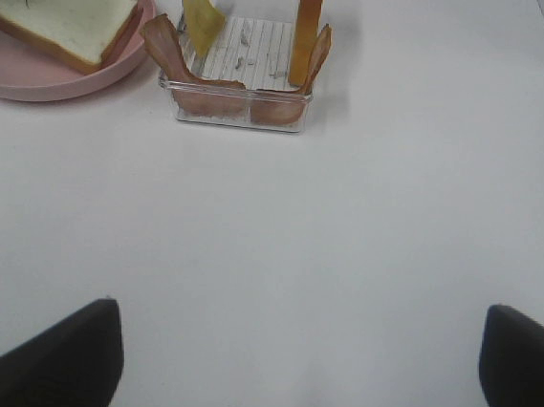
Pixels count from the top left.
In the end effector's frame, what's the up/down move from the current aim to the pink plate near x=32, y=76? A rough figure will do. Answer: up by 29 mm
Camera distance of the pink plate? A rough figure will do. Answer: 451 mm
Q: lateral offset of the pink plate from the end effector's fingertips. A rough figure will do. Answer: left by 247 mm
